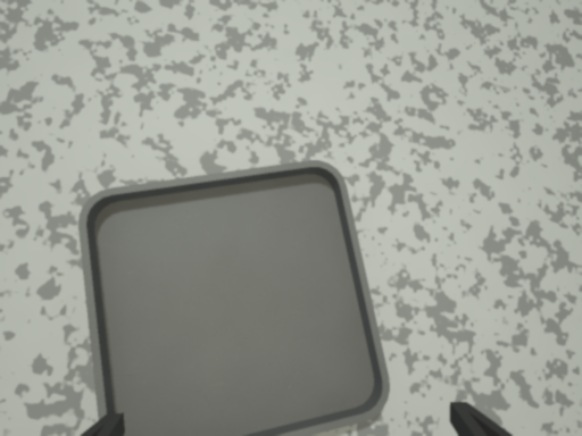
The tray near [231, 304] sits 164 mm from the camera.
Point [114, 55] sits 181 mm from the camera.
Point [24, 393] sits 151 mm from the camera.
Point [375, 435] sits 165 mm from the camera.
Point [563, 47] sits 216 mm from the camera.
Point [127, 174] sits 172 mm from the camera.
